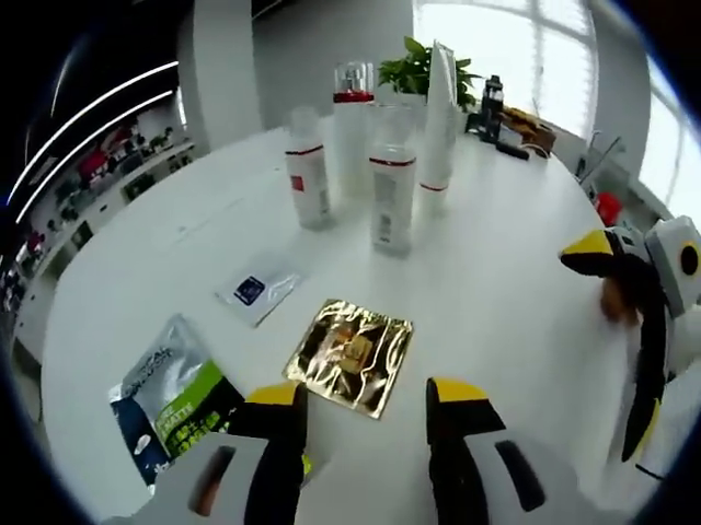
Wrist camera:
Estimate depth: the red-capped bottle at (353, 137). 0.223m
camera to the white table at (515, 284) distance pls 0.171m
how far the gold sachet at (349, 352) from the tall tube at (439, 115) 0.210m
Compare the depth of the short bottle at (308, 170) and the gold sachet at (349, 352). Which is farther? The short bottle
I need to know: is the point at (340, 92) over 0.3m from the camera? True or false? False
Check whether the distance from the camera to the point at (554, 203) exceeds 0.1m. True or false? True
Is the camera more than 0.3m away from the tall tube at (439, 115)? True or false? False
